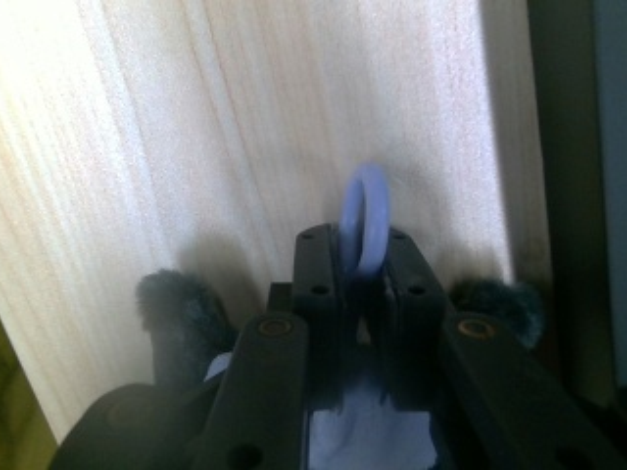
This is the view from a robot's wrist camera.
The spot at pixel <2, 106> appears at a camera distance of eleven centimetres.
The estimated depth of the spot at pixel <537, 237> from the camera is ten centimetres.
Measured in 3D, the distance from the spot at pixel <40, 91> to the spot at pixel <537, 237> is thirteen centimetres.
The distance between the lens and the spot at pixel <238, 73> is ten centimetres.
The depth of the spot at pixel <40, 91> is eleven centimetres.
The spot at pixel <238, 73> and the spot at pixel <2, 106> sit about six centimetres from each other.
